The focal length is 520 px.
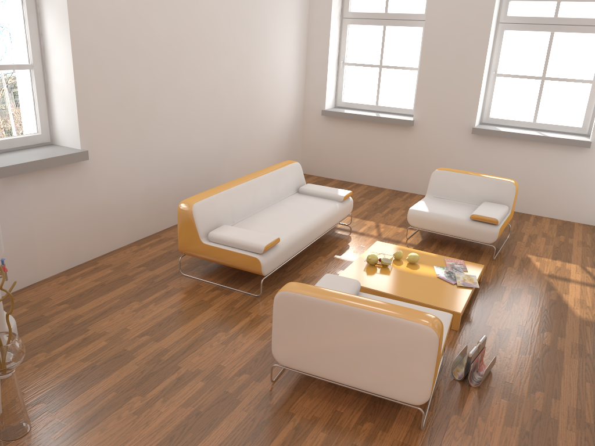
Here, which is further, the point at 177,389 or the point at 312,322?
the point at 177,389

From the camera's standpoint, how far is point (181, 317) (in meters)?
3.74

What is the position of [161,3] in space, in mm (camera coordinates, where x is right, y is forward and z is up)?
(-1246, 4733, 2015)

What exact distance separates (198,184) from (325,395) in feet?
11.0

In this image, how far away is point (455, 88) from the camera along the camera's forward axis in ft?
21.4

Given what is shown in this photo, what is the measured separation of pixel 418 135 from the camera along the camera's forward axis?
692 centimetres

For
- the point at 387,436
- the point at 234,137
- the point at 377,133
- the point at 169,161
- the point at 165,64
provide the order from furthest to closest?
1. the point at 377,133
2. the point at 234,137
3. the point at 169,161
4. the point at 165,64
5. the point at 387,436

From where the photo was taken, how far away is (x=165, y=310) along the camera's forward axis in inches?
151

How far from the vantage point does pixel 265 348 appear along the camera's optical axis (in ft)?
11.3

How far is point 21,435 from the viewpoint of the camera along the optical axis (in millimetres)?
2571

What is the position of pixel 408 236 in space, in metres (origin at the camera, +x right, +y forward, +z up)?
(1.19, 5.55, -0.15)

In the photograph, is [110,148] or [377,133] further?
[377,133]

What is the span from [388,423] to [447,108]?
4840mm

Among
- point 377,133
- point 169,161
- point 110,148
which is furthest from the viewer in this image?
point 377,133

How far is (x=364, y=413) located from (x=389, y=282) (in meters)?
1.41

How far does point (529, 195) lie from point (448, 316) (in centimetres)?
389

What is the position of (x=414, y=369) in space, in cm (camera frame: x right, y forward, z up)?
(60, 263, -75)

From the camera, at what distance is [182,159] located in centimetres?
543

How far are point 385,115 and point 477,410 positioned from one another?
16.1 feet

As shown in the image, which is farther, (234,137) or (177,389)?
(234,137)

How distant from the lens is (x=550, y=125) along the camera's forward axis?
643 cm

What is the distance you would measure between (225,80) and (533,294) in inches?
152

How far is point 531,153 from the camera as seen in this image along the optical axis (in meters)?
6.32
